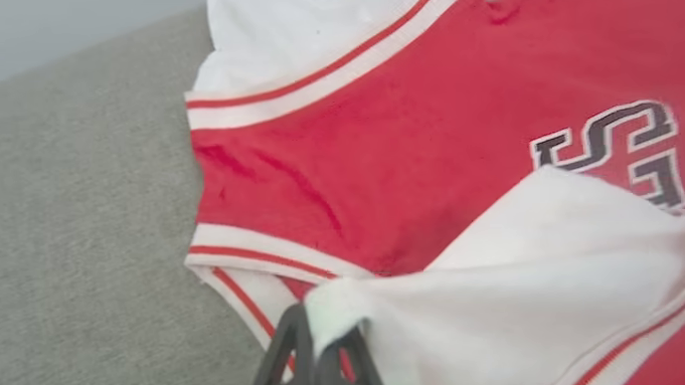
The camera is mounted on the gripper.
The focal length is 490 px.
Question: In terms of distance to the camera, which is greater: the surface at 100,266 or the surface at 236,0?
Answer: surface at 236,0

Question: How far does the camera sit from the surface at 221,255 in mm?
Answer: 208

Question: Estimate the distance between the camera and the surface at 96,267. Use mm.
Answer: 215

